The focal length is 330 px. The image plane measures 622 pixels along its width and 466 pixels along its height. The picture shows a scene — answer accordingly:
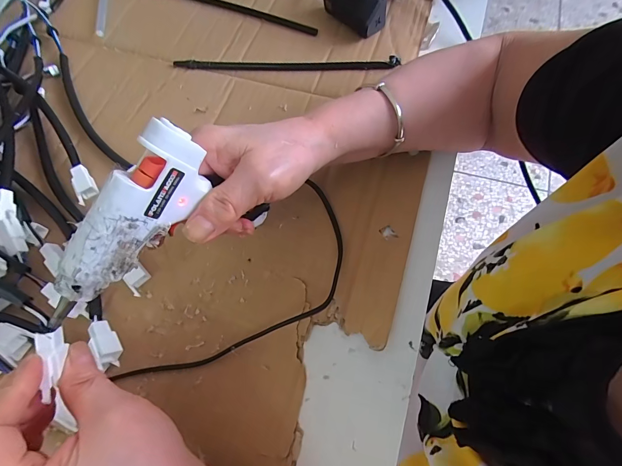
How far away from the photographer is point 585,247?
0.180 meters

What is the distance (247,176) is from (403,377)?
0.183m

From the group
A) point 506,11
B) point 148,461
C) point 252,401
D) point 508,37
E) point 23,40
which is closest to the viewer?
point 148,461

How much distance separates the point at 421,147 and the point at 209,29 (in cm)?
29.1

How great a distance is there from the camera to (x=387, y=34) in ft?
1.238

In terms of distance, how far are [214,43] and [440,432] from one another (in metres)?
0.435

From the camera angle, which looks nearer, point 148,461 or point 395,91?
point 148,461

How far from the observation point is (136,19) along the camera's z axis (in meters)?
0.409

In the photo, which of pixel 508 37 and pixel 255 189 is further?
pixel 508 37

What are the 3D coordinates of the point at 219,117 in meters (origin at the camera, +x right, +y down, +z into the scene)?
(-0.094, -0.119, 0.344)

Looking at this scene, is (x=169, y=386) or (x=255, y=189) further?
(x=169, y=386)

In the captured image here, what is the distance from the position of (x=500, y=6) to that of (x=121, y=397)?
2.060m

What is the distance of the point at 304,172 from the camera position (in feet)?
0.708

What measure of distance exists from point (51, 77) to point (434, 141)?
0.412m

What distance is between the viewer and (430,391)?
259mm

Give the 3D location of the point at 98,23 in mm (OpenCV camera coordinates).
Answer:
(-257, -254, 405)

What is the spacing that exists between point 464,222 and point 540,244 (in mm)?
1008

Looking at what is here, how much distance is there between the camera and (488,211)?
114.3cm

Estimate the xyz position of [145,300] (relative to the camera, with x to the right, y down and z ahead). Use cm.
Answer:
(-13.3, 5.4, 26.9)

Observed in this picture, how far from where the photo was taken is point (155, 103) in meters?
0.349

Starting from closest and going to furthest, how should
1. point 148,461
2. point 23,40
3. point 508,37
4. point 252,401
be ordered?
point 148,461 < point 252,401 < point 508,37 < point 23,40

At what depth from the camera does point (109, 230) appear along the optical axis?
0.166 m

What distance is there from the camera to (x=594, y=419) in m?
0.145
